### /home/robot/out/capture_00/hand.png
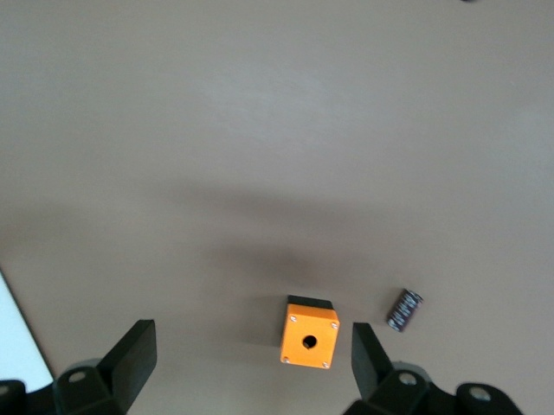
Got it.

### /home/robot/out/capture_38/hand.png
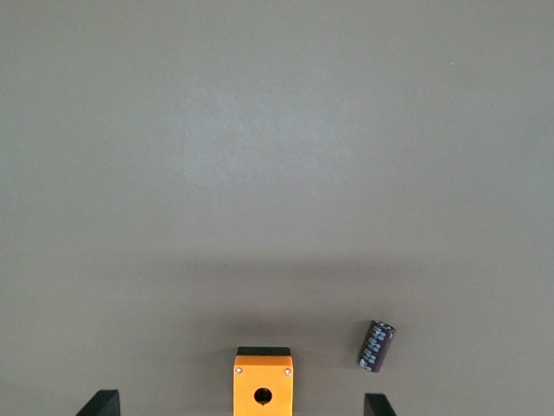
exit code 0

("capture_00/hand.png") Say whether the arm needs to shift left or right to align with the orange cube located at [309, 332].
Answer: Right.
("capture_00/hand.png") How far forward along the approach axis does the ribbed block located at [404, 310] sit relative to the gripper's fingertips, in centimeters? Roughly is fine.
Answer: Approx. 33 cm.
